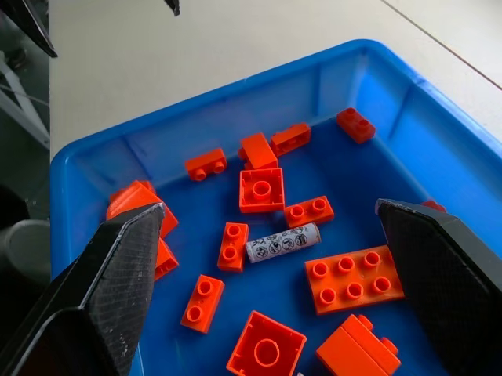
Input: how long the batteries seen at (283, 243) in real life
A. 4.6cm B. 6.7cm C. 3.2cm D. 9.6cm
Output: A
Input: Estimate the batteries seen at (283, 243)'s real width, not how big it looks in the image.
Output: 1.3cm
